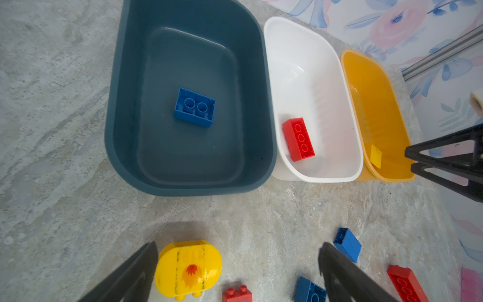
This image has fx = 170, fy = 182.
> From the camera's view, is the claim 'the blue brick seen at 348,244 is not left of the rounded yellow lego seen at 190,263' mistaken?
no
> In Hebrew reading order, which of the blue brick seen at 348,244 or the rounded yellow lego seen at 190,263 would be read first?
the blue brick
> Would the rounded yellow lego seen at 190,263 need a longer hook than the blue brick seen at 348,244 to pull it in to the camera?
no
